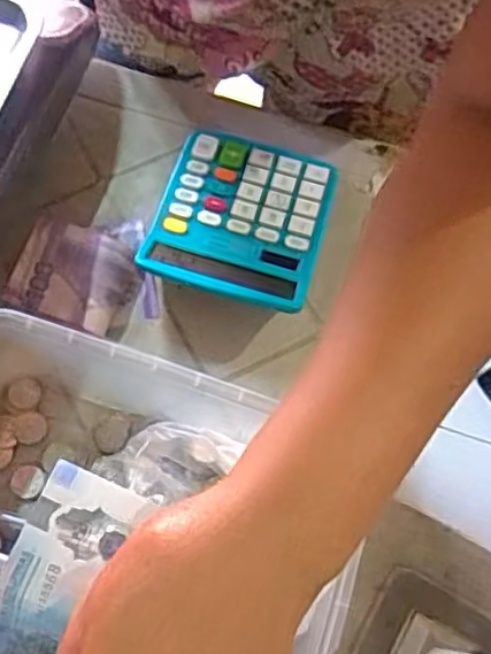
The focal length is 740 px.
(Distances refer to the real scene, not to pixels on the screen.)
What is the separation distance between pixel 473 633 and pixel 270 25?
0.910 m

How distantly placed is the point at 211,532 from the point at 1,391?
279 mm

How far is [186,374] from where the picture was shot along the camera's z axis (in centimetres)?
43.3

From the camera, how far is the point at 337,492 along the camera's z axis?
26.7cm

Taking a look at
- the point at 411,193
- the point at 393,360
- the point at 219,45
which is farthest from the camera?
the point at 219,45

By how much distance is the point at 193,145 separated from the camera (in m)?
0.557

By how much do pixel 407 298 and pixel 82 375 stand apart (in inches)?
10.72

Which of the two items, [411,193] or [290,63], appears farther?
[290,63]

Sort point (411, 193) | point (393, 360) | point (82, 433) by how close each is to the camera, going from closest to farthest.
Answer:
point (393, 360), point (411, 193), point (82, 433)

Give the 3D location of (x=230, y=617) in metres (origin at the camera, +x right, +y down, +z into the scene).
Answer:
(-0.005, 0.100, 0.253)

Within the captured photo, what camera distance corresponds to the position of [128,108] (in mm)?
586

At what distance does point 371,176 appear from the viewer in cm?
58.0

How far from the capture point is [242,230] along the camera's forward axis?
0.528 m

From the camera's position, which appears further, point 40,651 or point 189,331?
point 189,331

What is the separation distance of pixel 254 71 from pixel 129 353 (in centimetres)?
24.8

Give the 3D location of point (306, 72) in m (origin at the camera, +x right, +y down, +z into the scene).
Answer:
(0.043, -0.181, 0.538)

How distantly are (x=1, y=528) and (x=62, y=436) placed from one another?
0.233 ft

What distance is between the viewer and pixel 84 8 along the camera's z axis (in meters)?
0.563

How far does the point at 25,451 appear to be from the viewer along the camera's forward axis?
48.1 cm

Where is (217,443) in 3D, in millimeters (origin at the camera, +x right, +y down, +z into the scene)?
(-18, 75, 476)

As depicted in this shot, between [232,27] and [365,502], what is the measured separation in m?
0.367

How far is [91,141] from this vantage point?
1.897 ft

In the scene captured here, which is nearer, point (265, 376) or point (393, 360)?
point (393, 360)
